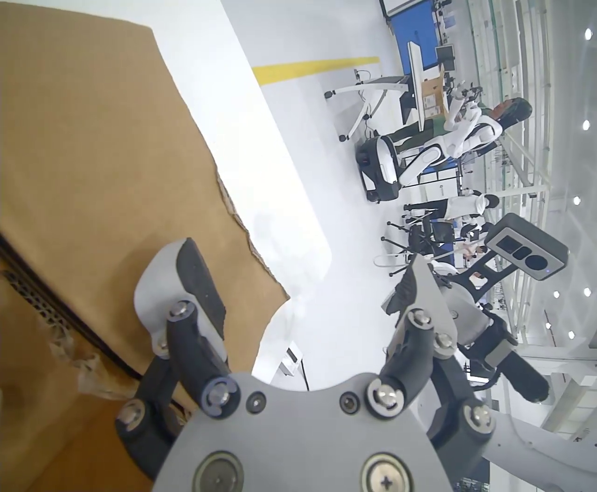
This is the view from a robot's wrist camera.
From the viewpoint of this photo, point 503,56 is 427 centimetres away.
From point 459,427 to point 443,362 it is 2 centimetres.
Along the camera's viewing axis, point 543,163 is 463 centimetres out.
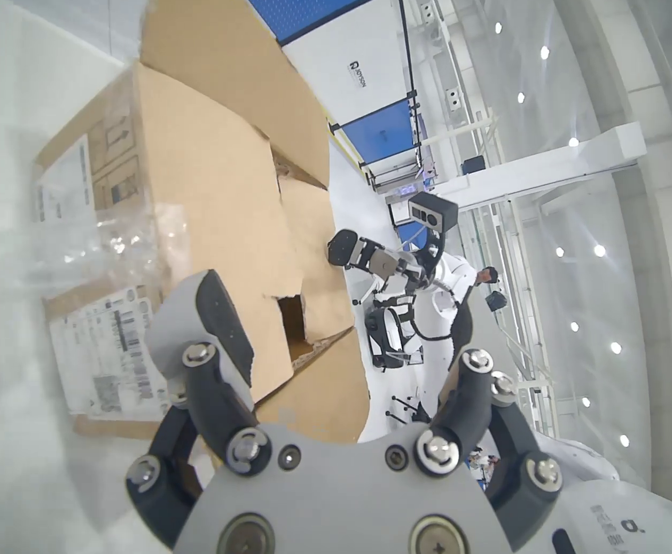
From the viewpoint of this photo, point 566,401 is 550 centimetres away.
From point 566,401 to point 392,341 it is 593 centimetres.
Along the camera's viewing axis, point 250,280 is 21 centimetres out.
